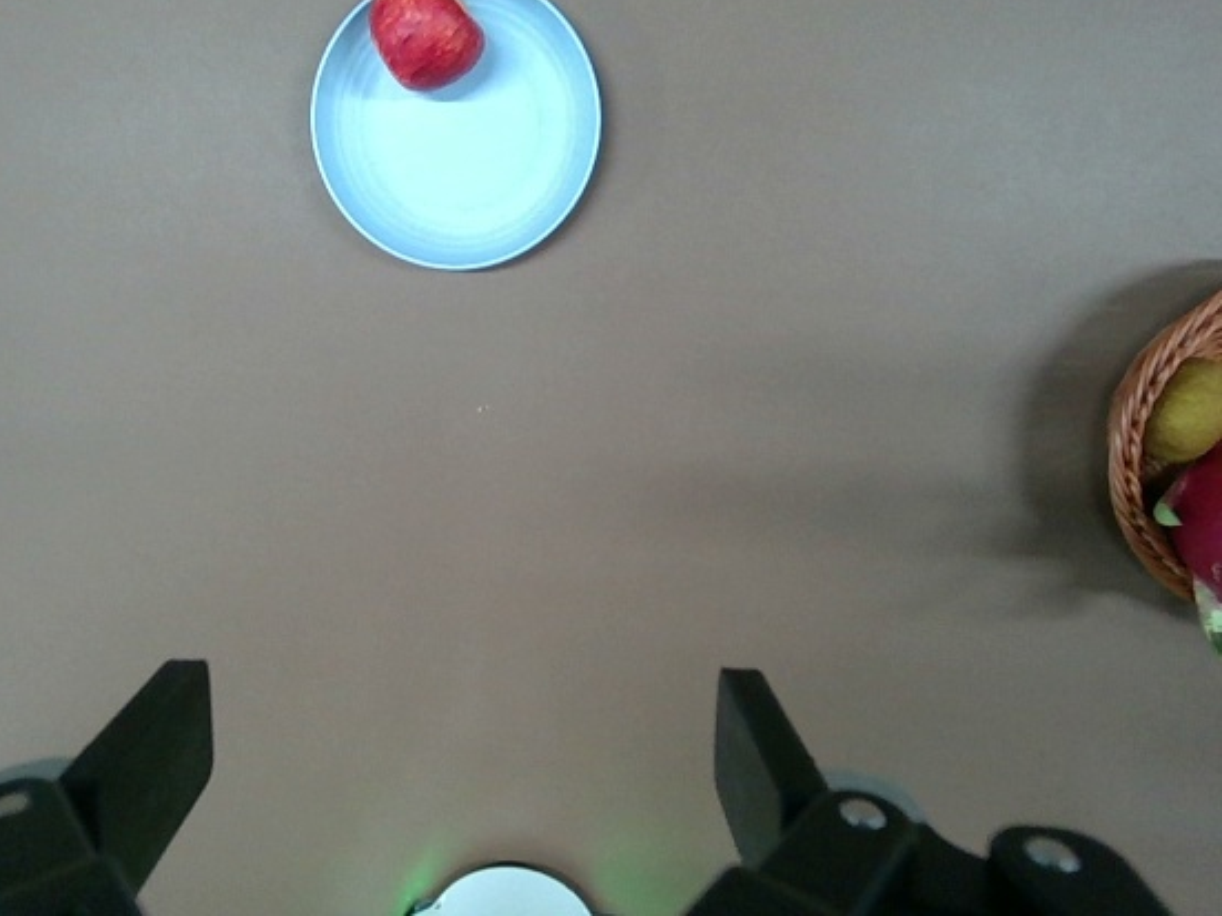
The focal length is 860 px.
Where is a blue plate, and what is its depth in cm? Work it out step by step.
Location: (460, 174)
Edges: (321, 175), (591, 66)
Size in the image = √((591 - 321)² + (175 - 66)²) = 291 px
True size ≈ 19.8 cm
Depth = focal length × true size / size in the image = 860 × 19.8 / 291 = 58.5 cm
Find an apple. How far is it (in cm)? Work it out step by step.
Location: (426, 34)
Edges: (382, 56), (462, 3)
Size in the image = √((462 - 382)² + (56 - 3)²) = 96 px
True size ≈ 5.9 cm
Depth = focal length × true size / size in the image = 860 × 5.9 / 96 = 52.9 cm
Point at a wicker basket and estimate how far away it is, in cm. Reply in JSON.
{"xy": [1129, 484], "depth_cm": 55.7}
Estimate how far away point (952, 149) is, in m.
0.583
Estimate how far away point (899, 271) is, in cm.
60.1
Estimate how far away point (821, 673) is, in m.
0.661
